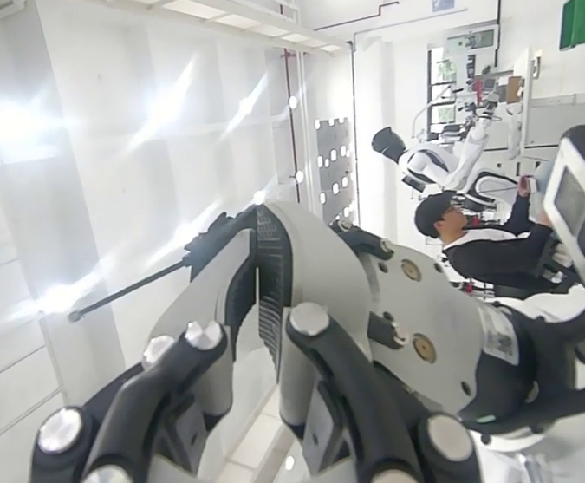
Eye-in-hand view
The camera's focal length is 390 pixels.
Seen from the camera, point (238,270) lies at a depth of 0.4 feet.
Point (375,267) lies at roughly 0.6 feet from the camera.
The distance from the camera to point (72,333) exceeds that to point (412,418) by 12.7 feet.
Seen from the camera, point (8,95) lies at a depth of 10.4 feet.
